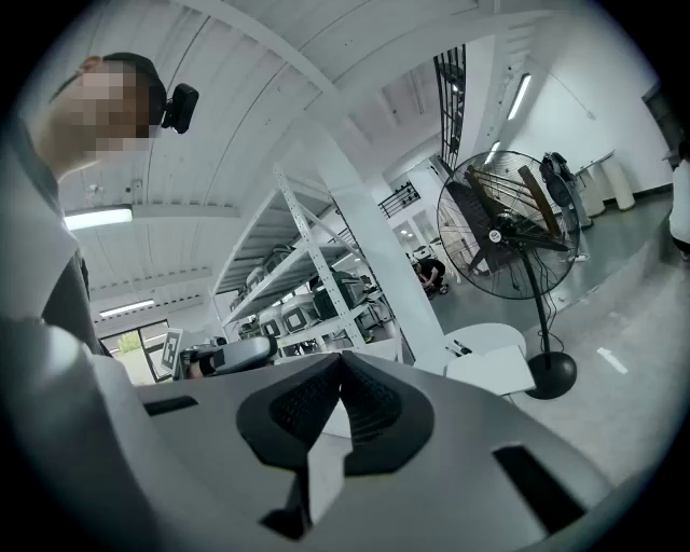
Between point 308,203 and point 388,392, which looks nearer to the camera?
point 388,392

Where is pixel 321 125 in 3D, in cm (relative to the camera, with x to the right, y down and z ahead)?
(-20.8, -136.3, 119.6)

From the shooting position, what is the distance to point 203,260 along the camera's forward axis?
2565 mm

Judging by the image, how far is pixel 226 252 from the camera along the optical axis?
108.47 inches

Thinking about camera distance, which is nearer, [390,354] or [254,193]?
[390,354]

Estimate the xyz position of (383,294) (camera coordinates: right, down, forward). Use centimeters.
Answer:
(28.1, 16.5, 114.2)

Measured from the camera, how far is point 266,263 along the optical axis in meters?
1.162

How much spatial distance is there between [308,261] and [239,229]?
1.936 m

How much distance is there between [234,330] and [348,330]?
1915 mm

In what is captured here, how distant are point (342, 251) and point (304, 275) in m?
0.407

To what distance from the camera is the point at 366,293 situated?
1.067m

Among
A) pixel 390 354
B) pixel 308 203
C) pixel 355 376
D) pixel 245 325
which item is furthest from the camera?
pixel 245 325

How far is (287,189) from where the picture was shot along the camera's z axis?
2.664 feet

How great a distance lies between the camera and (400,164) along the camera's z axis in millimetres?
5279

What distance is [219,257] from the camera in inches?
110.30

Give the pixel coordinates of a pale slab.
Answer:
(490,369)

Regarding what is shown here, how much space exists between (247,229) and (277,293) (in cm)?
74.3

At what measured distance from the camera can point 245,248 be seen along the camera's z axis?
1252mm
